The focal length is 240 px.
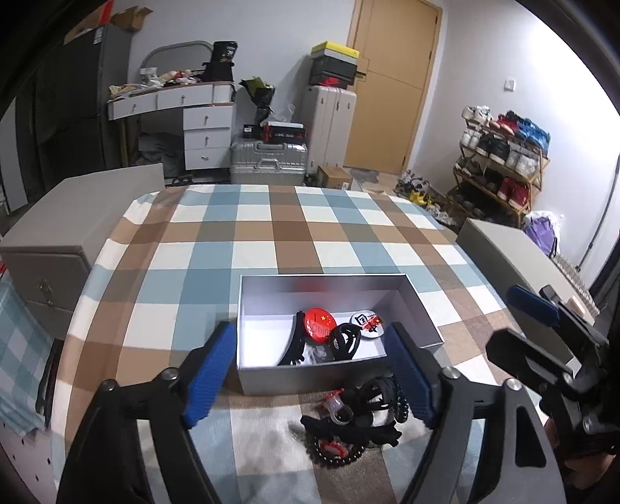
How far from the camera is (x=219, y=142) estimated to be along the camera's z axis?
1.39 meters

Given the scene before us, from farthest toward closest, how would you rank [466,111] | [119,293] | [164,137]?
[164,137] → [466,111] → [119,293]

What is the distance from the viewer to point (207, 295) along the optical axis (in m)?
0.27

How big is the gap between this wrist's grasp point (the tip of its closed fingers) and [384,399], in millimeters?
93

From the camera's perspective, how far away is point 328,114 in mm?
1370

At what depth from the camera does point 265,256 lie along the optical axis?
34.3cm

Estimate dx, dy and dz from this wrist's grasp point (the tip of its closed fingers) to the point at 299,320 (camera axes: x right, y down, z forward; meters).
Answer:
(-0.011, 0.024, 0.121)

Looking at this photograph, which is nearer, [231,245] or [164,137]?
[231,245]

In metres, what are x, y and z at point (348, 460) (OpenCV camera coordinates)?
(0.032, 0.162, 0.148)

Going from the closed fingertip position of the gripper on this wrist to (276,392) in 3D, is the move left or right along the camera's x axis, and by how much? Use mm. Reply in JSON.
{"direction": "left", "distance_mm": 30}

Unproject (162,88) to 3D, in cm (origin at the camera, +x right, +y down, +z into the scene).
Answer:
(-95.8, -114.9, 100.1)

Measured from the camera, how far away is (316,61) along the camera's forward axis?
1.30 m

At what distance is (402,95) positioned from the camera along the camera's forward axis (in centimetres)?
174.0

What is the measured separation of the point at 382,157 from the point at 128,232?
237.5 centimetres

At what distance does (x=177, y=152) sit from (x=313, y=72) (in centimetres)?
121.5

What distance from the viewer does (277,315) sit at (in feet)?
0.87

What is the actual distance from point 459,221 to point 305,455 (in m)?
1.75

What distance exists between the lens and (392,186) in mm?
2007

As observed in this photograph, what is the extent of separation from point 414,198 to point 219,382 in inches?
70.59

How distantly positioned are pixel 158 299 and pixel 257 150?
4.129 feet

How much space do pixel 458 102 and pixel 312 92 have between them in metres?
1.33

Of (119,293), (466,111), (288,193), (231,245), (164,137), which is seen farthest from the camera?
(164,137)

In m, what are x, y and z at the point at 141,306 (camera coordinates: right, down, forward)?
(-0.207, 0.051, 0.236)

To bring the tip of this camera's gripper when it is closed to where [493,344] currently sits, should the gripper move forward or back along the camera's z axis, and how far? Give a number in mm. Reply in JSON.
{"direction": "back", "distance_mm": 48}

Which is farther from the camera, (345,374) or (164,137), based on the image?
(164,137)

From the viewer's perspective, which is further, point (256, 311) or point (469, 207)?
point (469, 207)

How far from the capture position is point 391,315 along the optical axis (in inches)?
10.95
